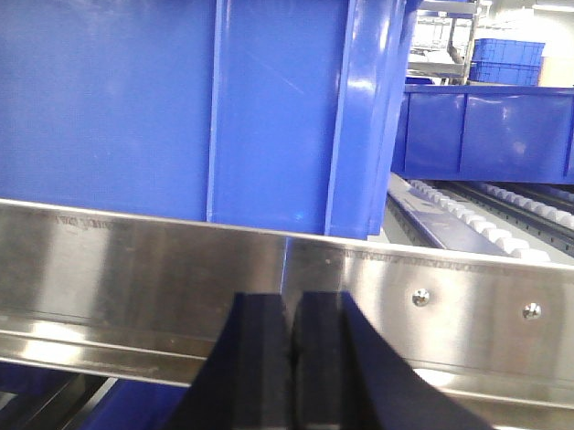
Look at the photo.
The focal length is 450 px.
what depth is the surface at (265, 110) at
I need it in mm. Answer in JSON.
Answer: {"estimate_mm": 238}
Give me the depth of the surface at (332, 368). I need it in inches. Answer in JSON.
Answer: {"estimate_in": 3.4}
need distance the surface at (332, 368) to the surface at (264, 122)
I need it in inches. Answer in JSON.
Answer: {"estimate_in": 6.8}
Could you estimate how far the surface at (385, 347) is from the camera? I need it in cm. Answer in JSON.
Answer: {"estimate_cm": 9.0}
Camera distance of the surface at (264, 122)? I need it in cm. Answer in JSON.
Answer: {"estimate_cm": 24.0}
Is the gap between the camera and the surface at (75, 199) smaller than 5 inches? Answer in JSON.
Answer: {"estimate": false}
